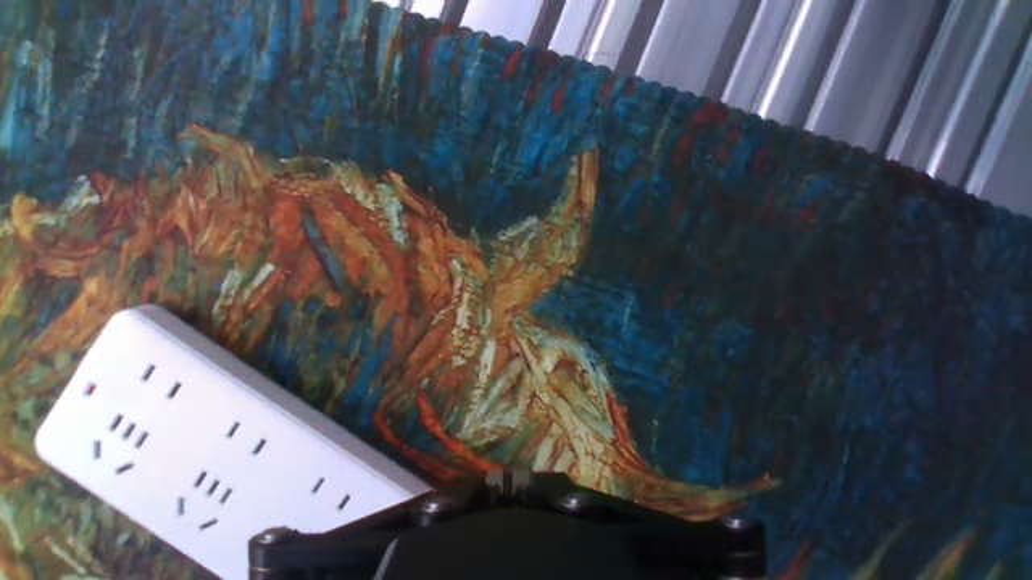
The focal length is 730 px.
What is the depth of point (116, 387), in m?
0.299
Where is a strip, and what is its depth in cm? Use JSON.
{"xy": [212, 451], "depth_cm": 30.0}
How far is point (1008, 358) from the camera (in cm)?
32.6
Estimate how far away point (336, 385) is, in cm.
32.8
